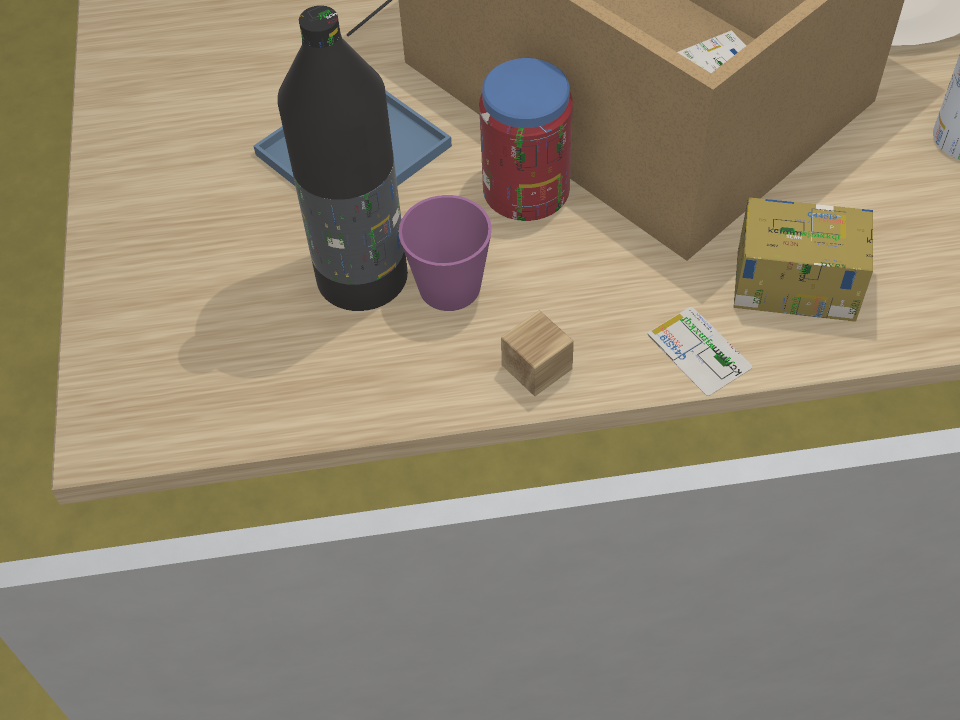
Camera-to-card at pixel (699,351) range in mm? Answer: 1181 mm
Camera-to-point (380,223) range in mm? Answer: 1136 mm
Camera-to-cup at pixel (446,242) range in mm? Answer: 1228 mm
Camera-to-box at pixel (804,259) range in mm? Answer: 1143 mm
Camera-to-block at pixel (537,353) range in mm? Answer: 1131 mm
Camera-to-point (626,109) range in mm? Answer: 1167 mm
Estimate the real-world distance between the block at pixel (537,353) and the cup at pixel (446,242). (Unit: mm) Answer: 165 mm
